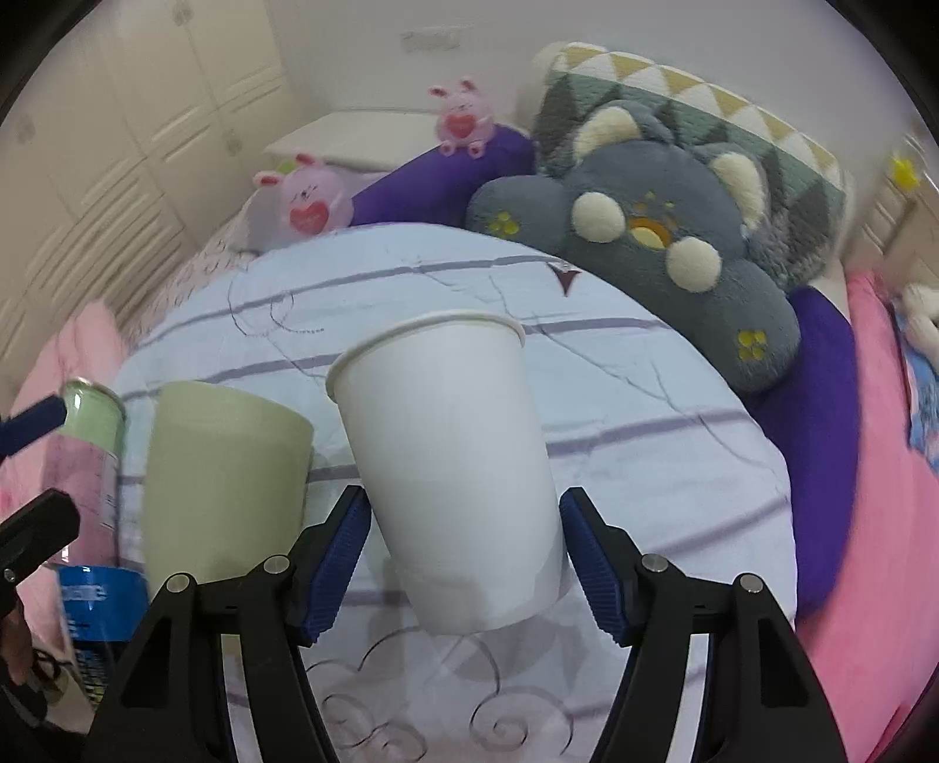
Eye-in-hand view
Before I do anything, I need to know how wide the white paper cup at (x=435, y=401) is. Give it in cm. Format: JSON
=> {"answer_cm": 5.2}
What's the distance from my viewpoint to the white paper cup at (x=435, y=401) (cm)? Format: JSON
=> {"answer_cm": 9.1}
